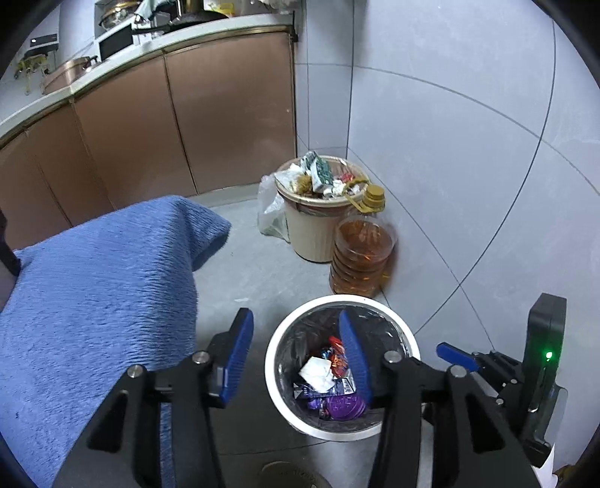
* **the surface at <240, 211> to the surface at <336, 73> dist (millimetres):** 683
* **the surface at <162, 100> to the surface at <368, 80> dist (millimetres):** 691
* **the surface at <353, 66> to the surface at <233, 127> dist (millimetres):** 484
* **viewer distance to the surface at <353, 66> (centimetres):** 51.0
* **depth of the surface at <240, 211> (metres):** 0.985
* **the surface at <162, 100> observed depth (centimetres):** 59.0
